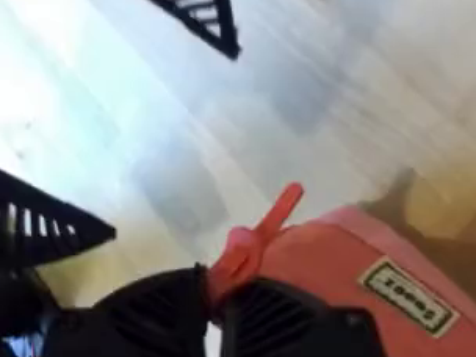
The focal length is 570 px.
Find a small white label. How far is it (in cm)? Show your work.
Location: (403, 295)
Edge pixels: (370, 268), (450, 328)
Size in pixels = sqrt((450 - 370)^2 + (328 - 268)^2) = 100 px
Physical size ≈ 3.9 cm
Depth = focal length * physical size / size in pixels = 570 * 3.9 / 100 = 22.2 cm
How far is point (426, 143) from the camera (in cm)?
25.6
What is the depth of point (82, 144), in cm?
39.5
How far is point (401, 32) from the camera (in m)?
0.254
